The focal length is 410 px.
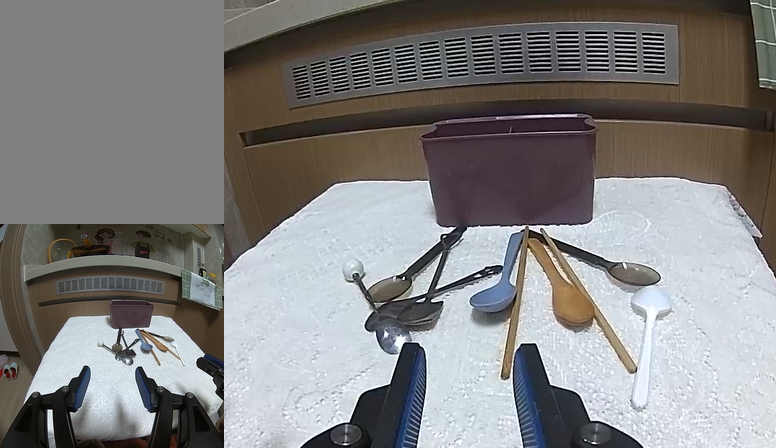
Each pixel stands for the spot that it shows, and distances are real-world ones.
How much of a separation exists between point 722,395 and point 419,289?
0.266 m

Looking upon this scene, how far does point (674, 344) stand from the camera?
27.4cm

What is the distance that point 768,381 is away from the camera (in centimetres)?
22.5

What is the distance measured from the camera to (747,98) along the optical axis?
475mm

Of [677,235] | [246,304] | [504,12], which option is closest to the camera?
[246,304]

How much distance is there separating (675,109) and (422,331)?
43.5 cm

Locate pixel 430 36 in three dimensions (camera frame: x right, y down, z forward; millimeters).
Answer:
(-93, -262, 527)

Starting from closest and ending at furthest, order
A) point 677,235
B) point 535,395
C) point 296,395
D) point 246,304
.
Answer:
point 535,395, point 296,395, point 246,304, point 677,235

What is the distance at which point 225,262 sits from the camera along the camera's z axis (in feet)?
2.234

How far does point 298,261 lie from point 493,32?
0.380m

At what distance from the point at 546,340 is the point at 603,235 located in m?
0.172

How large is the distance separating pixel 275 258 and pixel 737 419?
479mm

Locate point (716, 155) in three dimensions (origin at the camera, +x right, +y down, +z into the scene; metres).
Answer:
(0.305, -0.099, 0.519)

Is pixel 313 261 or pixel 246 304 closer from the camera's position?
pixel 246 304

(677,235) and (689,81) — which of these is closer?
(677,235)

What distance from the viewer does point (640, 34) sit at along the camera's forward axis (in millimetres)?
475

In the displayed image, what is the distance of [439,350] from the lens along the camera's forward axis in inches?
11.41

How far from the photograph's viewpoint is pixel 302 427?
22.1cm

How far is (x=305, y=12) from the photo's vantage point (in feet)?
1.678

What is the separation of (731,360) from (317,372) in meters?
0.303

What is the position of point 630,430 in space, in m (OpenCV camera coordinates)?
(0.079, 0.119, 0.212)

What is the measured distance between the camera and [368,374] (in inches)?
10.57

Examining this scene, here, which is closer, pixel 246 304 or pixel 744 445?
pixel 744 445
